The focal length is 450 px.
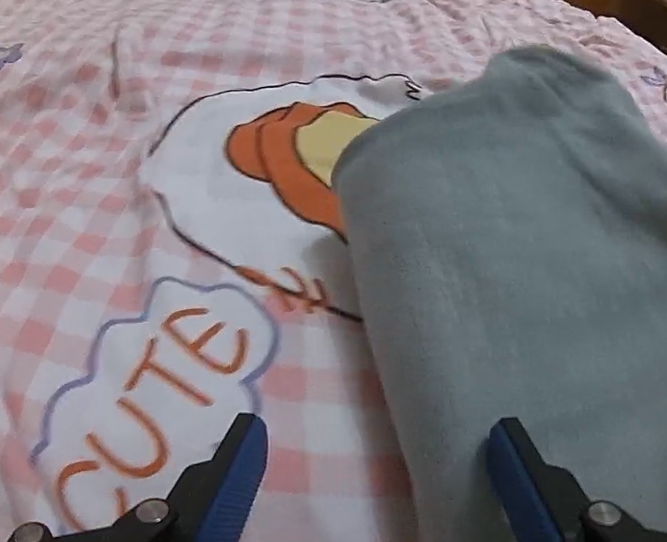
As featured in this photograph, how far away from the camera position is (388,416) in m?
0.156

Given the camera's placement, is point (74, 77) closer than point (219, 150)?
No

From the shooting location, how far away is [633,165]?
0.157 meters

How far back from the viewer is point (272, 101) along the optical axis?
0.336 metres

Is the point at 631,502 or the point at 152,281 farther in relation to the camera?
the point at 152,281

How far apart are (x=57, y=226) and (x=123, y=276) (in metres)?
0.065

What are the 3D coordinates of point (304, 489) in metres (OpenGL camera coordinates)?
(-0.011, -0.070, -0.133)

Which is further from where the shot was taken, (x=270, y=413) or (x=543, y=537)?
(x=270, y=413)

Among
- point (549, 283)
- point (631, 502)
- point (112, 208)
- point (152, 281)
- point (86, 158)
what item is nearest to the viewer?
point (631, 502)

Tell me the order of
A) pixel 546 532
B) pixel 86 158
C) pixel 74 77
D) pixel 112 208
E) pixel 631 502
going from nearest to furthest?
pixel 546 532, pixel 631 502, pixel 112 208, pixel 86 158, pixel 74 77

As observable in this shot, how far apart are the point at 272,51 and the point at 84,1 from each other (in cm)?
33.2

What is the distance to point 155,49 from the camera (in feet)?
1.167

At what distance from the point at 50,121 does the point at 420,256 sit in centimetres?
31.4

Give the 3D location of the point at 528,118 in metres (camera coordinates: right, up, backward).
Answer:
(0.085, 0.070, -0.179)

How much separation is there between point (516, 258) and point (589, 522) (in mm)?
102

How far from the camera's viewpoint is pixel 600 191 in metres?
0.159

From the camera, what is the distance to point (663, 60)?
24.60 inches

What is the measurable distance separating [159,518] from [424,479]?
0.079 m

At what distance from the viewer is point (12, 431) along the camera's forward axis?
12.4 cm

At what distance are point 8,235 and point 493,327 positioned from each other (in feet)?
0.835

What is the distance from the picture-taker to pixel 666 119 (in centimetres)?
50.6

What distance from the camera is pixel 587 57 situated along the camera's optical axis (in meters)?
0.559

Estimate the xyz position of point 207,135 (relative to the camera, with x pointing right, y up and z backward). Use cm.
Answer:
(-8.7, 9.3, -28.9)
